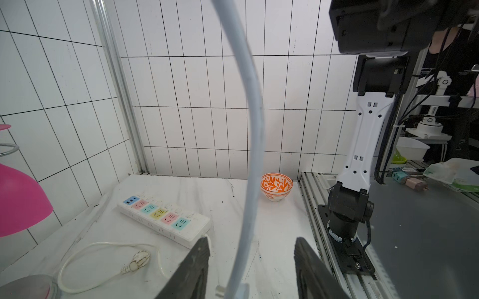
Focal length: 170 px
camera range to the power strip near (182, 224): 432 mm
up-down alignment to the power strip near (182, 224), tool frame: down 267 mm
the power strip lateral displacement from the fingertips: left 169 mm
